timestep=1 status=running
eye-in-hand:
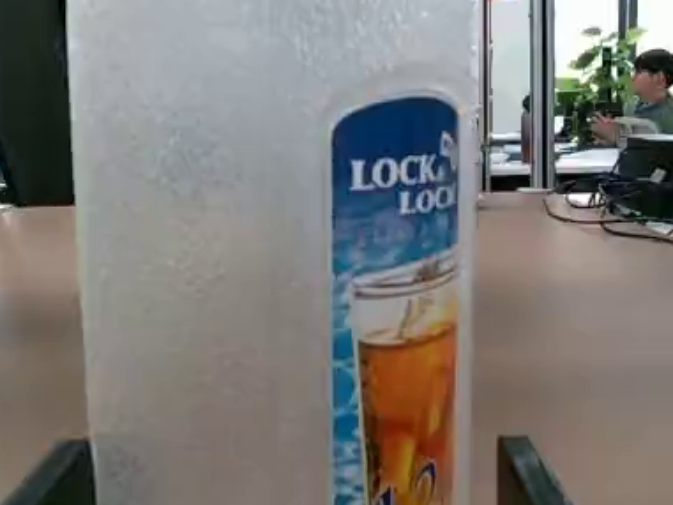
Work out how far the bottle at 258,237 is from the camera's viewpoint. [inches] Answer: 4.7 inches
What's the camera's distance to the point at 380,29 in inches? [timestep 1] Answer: 4.7 inches
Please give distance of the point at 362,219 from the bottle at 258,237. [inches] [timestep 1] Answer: 0.7 inches
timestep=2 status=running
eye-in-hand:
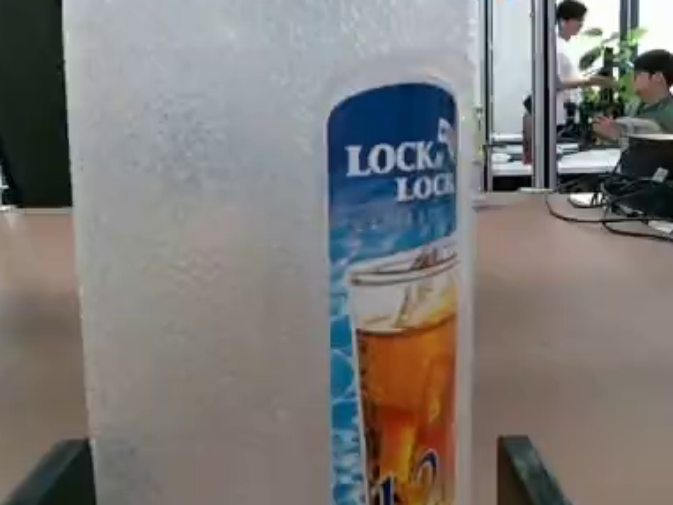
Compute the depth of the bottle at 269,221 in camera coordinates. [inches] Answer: 4.7 inches
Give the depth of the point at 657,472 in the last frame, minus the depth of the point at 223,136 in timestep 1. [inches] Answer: 8.3 inches
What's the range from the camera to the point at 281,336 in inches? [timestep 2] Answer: 4.8 inches
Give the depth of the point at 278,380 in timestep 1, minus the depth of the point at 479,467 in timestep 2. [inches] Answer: -8.3 inches
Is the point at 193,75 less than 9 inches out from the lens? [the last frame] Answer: yes
